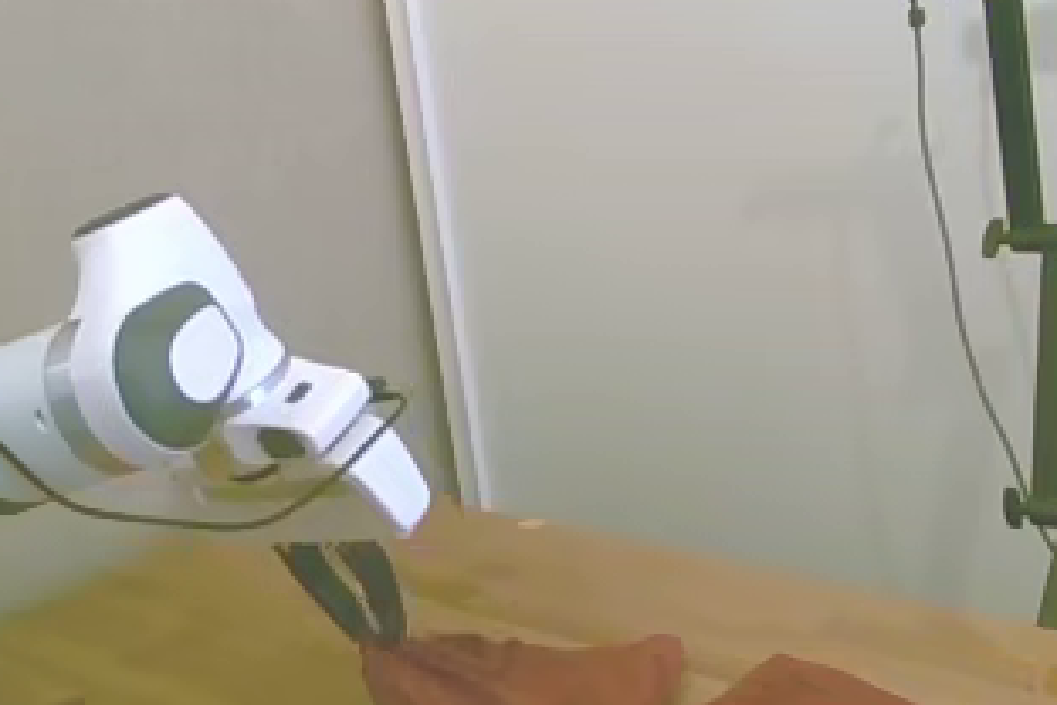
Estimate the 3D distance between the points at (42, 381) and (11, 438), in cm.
3.8
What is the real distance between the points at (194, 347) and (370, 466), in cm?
14.0
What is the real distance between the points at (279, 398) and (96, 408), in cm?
14.1
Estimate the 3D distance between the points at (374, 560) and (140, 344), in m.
0.263
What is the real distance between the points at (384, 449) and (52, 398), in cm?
20.5
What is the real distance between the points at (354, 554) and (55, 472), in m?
0.219
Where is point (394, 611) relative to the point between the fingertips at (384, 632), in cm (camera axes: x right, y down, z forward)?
0.9, -1.8, -1.7
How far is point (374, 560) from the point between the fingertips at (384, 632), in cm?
6.8
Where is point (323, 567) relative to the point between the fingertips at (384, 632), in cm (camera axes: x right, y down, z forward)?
-4.0, -5.0, -2.6
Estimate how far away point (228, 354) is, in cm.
78.7
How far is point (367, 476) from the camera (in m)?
0.833
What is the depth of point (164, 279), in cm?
78.8
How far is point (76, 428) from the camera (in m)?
0.742
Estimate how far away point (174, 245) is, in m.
0.805
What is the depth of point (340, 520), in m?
0.875
